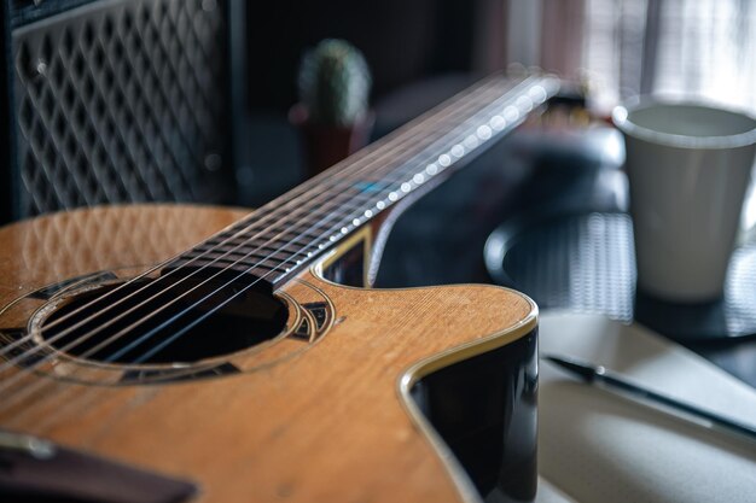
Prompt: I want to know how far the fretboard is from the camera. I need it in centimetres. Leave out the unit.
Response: 93.2

